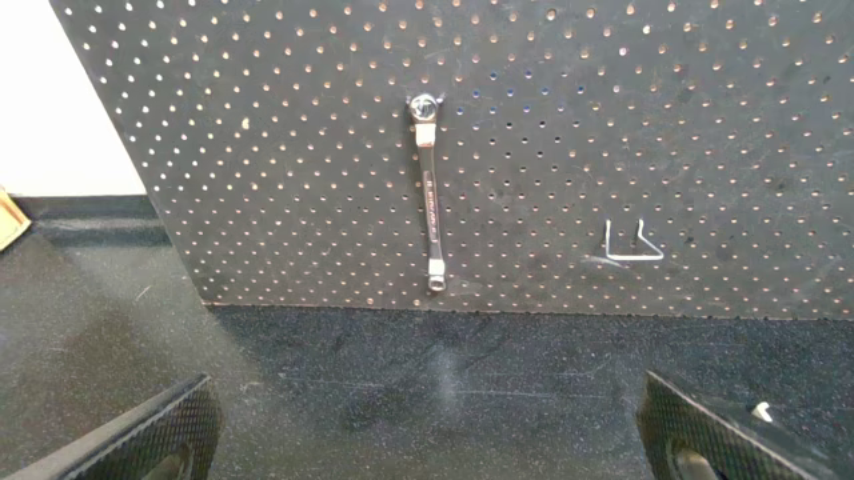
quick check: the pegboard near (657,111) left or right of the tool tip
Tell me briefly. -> To reach the pegboard near (657,111), the hand has to go right.
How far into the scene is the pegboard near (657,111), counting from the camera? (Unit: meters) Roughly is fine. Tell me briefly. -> The camera is separated from the pegboard near (657,111) by 0.32 m.
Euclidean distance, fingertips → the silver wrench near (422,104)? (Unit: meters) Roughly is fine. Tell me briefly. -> The Euclidean distance from the gripper fingertips to the silver wrench near (422,104) is 0.27 m.
